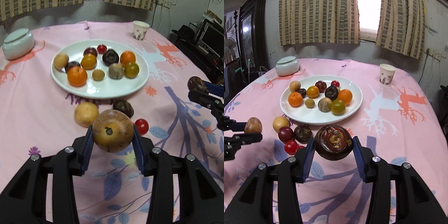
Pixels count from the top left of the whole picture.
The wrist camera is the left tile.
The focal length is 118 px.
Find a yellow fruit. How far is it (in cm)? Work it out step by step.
Position in the image: (86, 113)
Edges: (78, 124), (92, 103)
Size in pixels = sqrt((92 - 78)^2 + (124 - 103)^2) = 25 px
True size: about 4.5 cm
Depth = focal length * true size / size in pixels = 118 * 4.5 / 25 = 21.2 cm
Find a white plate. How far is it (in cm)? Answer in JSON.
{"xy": [137, 87], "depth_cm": 24.0}
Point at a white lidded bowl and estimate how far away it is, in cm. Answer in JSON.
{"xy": [17, 43], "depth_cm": 27.2}
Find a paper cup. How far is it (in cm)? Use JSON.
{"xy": [140, 30], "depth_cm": 42.2}
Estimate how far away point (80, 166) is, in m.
0.065
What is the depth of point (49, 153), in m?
0.165
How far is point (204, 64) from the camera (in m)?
0.855
